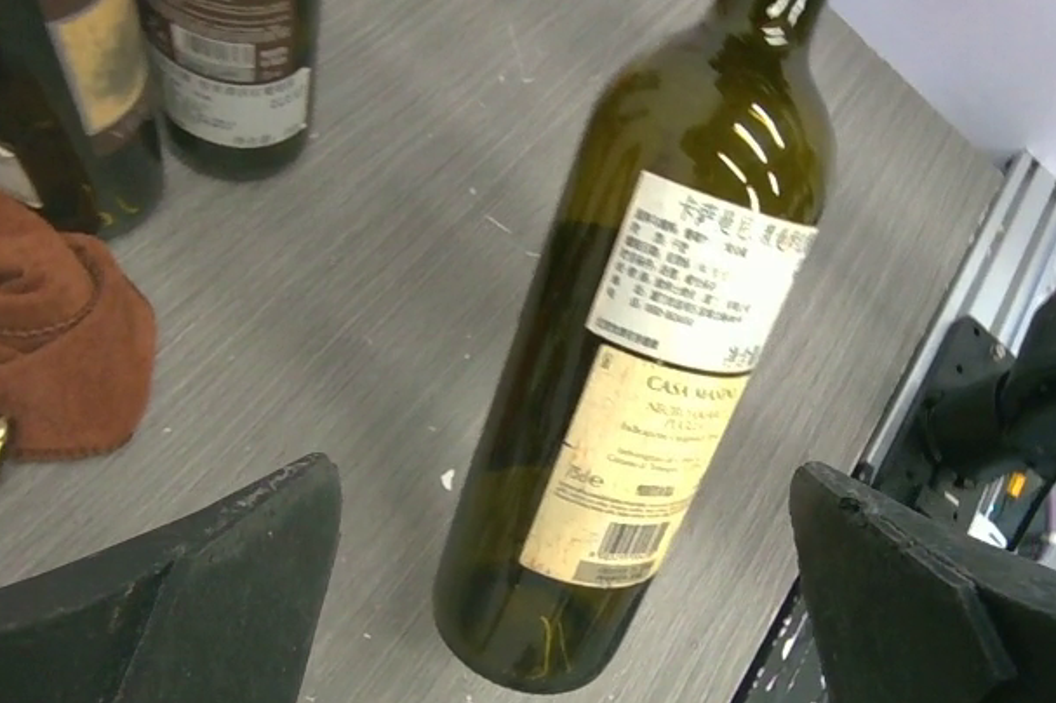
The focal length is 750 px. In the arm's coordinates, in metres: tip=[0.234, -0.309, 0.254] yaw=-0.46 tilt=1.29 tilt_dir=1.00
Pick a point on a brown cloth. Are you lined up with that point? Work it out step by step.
Brown cloth: at (20, 319)
Going straight down, the gripper lands at: (439, 570)
Offset right in the image ~ -0.166 m
Offset up in the image ~ 0.099 m
Image right, in the arm's axes = (cos(yaw), sin(yaw)) = (cos(-0.46), sin(-0.46)) = (0.896, -0.444)
Image up, in the arm's axes = (-sin(yaw), cos(yaw)) = (0.444, 0.896)
Move = offset right * image right + offset up * image up = -0.166 * (0.896, -0.444) + 0.099 * (0.444, 0.896) = (-0.105, 0.162) m
Target = tip + move = (0.234, -0.309) + (-0.105, 0.162) = (0.129, -0.147) m
Length of the move = sqrt((-0.105)**2 + 0.162**2) = 0.193 m
Lined up (within 0.02 m)? 0.193 >= 0.02, so no
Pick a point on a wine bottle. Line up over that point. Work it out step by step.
Wine bottle: at (14, 32)
Going straight down, the gripper lands at: (439, 570)
Offset right in the image ~ -0.153 m
Offset up in the image ~ 0.152 m
Image right, in the arm's axes = (cos(yaw), sin(yaw)) = (cos(-0.46), sin(-0.46)) = (0.896, -0.444)
Image up, in the arm's axes = (-sin(yaw), cos(yaw)) = (0.444, 0.896)
Move = offset right * image right + offset up * image up = -0.153 * (0.896, -0.444) + 0.152 * (0.444, 0.896) = (-0.070, 0.204) m
Target = tip + move = (0.234, -0.309) + (-0.070, 0.204) = (0.164, -0.105) m
Length of the move = sqrt((-0.070)**2 + 0.204**2) = 0.216 m
Already lined up (within 0.02 m)? 0.216 >= 0.02, so no
